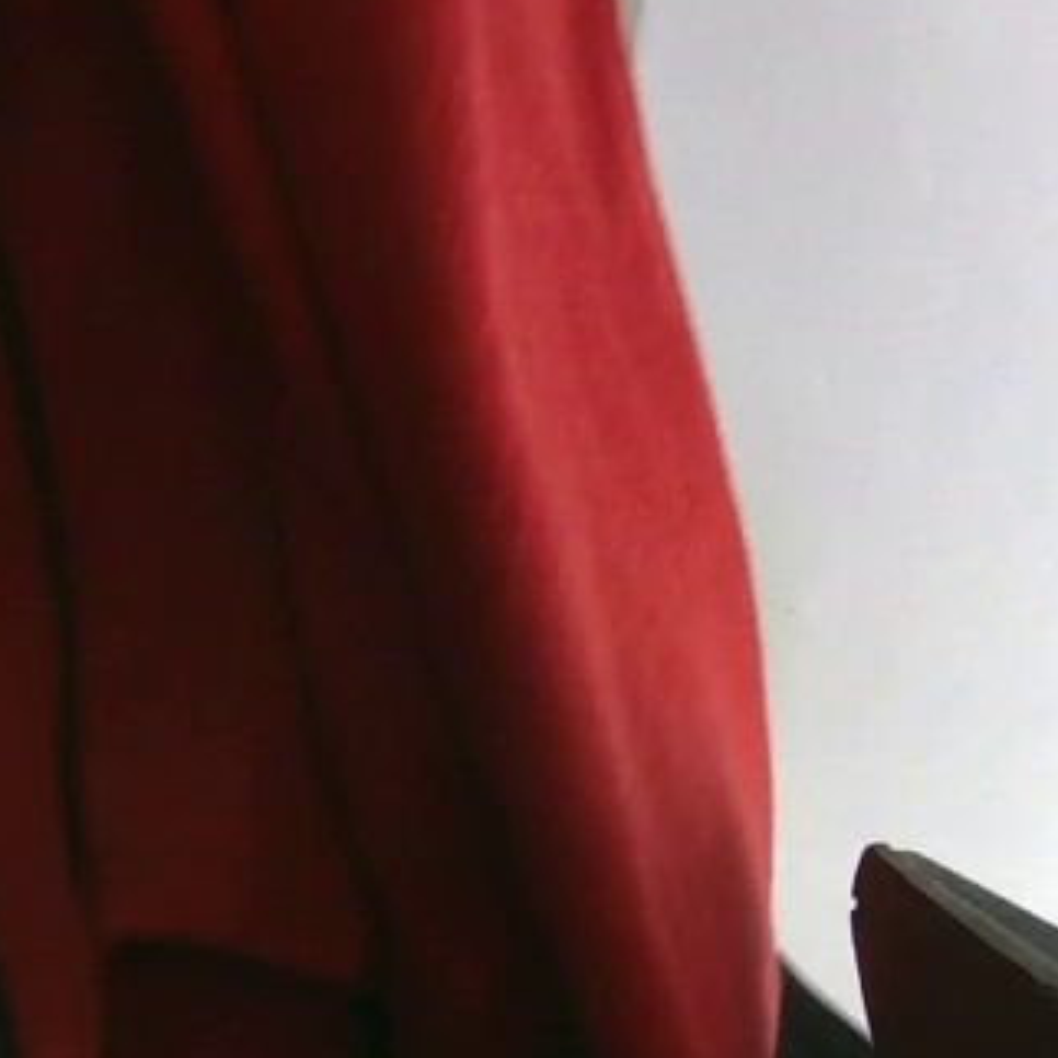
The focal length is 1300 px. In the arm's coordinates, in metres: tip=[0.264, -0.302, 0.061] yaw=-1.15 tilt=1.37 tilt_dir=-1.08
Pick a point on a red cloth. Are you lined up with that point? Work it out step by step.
Red cloth: pixel (182, 303)
Going straight down, the gripper lands at: (48, 793)
Offset right in the picture ≈ 0.003 m
Offset up in the picture ≈ 0.066 m
Picture right, in the arm's axes = (cos(yaw), sin(yaw)) = (cos(-1.15), sin(-1.15)) = (0.408, -0.913)
Picture up, in the arm's axes = (-sin(yaw), cos(yaw)) = (0.913, 0.408)
Move = offset right * picture right + offset up * picture up = 0.003 * (0.408, -0.913) + 0.066 * (0.913, 0.408) = (0.061, 0.024) m
New position = tip + move = (0.264, -0.302) + (0.061, 0.024) = (0.325, -0.278) m
Distance to move = sqrt(0.061^2 + 0.024^2) = 0.066 m
Lined up (within 0.02 m)? 0.066 >= 0.02, so no
